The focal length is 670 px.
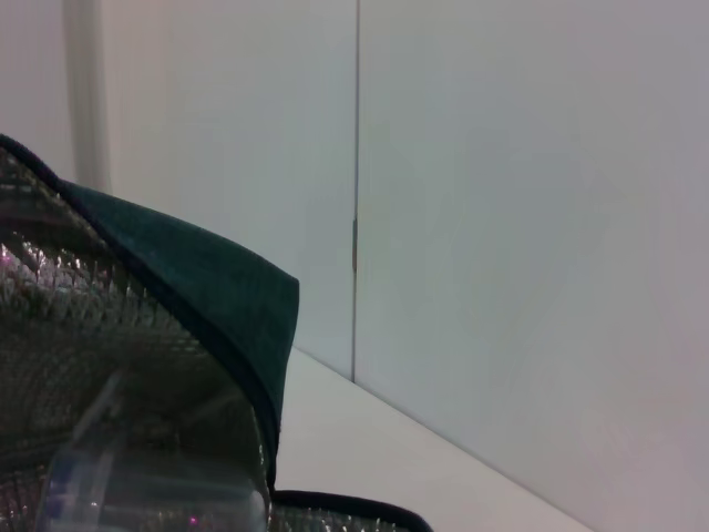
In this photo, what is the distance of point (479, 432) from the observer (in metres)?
0.47

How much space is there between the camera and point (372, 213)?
0.53m

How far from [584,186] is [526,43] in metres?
0.08

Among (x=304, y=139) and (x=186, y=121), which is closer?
(x=304, y=139)

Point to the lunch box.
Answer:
(155, 488)

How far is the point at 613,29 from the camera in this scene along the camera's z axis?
32.4 centimetres

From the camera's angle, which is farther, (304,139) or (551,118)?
(304,139)

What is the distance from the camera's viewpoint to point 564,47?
34.8cm

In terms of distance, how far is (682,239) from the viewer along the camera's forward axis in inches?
12.53

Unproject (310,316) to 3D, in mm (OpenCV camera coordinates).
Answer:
(-50, 47, 650)

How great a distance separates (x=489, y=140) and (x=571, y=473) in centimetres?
20.7

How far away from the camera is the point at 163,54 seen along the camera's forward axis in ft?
2.69

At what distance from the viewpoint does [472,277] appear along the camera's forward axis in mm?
445

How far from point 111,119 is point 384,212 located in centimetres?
68.0

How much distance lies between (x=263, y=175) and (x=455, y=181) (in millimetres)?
283

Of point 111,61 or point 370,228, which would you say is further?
point 111,61

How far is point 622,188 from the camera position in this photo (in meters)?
0.34

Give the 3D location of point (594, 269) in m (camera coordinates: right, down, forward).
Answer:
(0.125, 0.001, 0.363)
